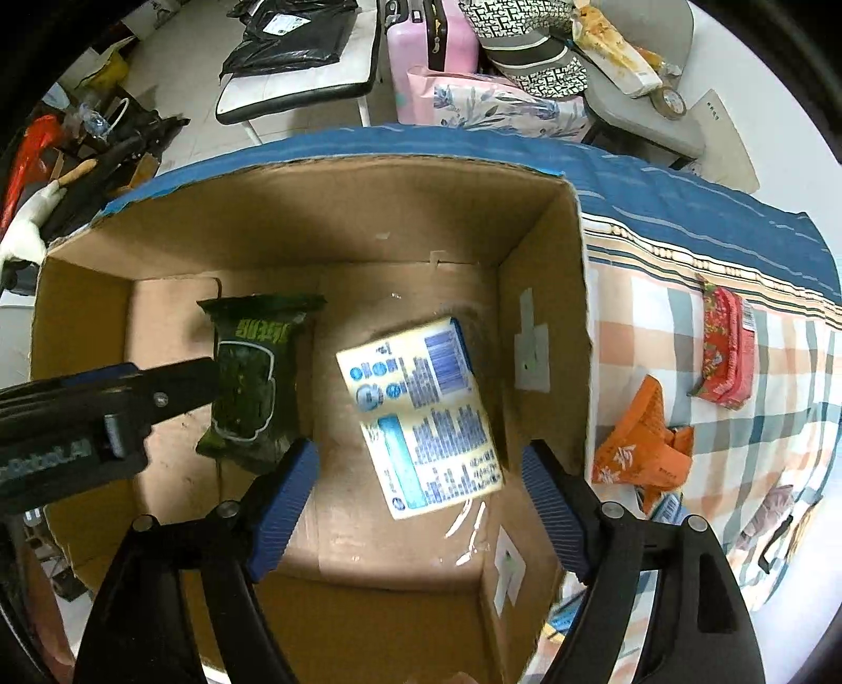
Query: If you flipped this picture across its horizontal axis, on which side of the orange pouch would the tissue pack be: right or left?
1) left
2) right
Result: 1
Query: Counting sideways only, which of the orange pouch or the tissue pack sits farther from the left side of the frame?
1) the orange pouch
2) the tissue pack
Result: 1
